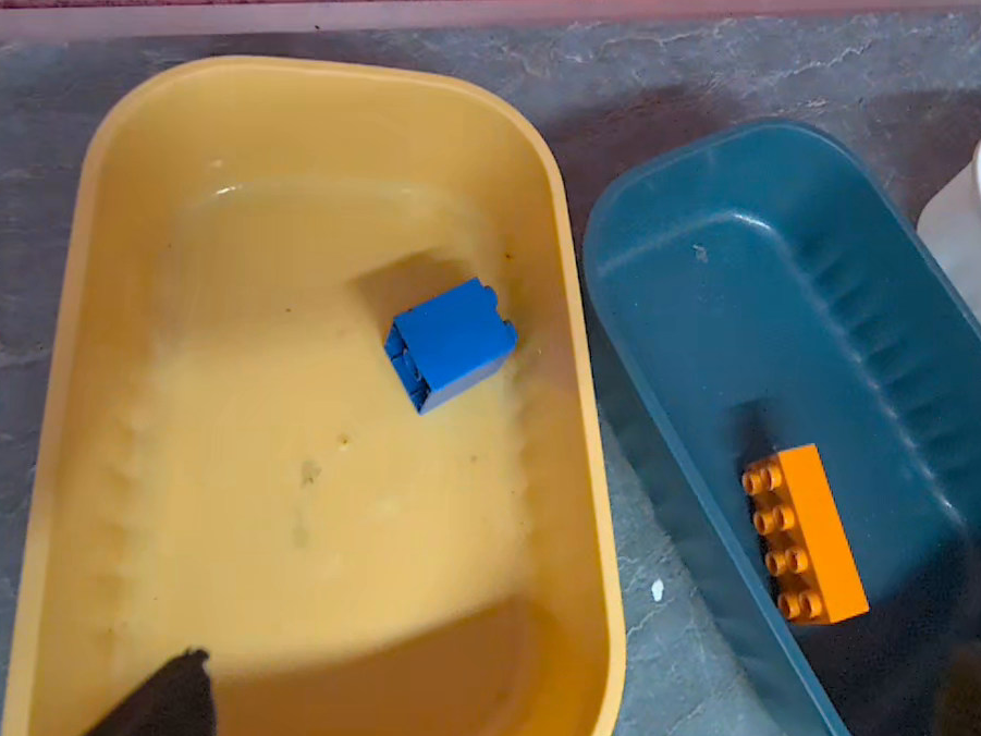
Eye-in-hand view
How far off is the yellow tub from whoever took this picture?
1) 401 millimeters 2) 584 millimeters 3) 276 millimeters 4) 849 millimeters
Answer: 3) 276 millimeters
Is the long orange lego seen at [820, 592] more than 60 millimeters in width?
1) Yes 2) No
Answer: 2) No
Compute the depth of the dark blue lego seen at [450, 343] in camera coordinates.
1) 145 millimeters 2) 283 millimeters
Answer: 2) 283 millimeters
